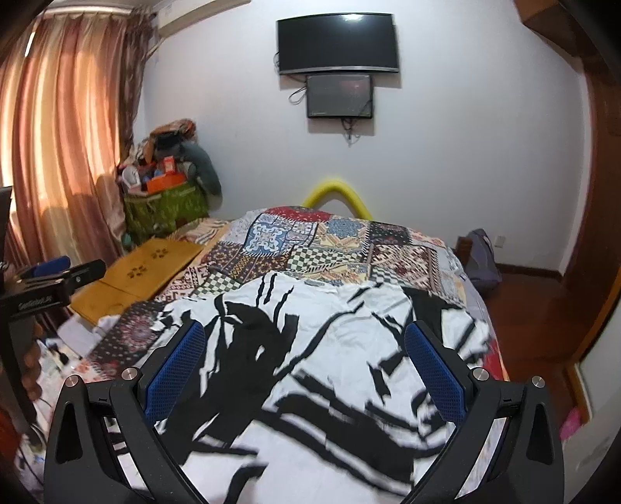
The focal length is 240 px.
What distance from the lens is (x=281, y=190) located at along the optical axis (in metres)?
1.619

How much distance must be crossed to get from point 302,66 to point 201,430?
1.614m

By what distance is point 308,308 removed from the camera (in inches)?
15.92

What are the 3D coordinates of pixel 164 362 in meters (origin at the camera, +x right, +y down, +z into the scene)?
(-0.054, 0.041, 0.076)

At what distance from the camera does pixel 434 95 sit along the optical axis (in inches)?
41.23

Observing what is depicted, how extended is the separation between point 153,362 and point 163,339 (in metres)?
0.381

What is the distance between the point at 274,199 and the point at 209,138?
28.01 inches

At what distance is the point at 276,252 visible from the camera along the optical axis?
717 mm

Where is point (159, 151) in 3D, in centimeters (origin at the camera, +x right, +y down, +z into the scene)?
(-104.2, -77.4, 139.2)

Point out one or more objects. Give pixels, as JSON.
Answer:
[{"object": "curtain", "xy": [65, 128]}]

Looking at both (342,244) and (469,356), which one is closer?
(469,356)

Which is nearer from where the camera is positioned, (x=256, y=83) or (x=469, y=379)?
(x=469, y=379)

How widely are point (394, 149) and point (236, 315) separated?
1359mm

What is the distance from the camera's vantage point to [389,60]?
3.146ft

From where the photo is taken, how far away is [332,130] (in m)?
1.339

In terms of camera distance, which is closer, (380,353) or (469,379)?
(469,379)

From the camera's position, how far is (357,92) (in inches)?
43.68

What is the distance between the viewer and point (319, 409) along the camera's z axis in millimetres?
232
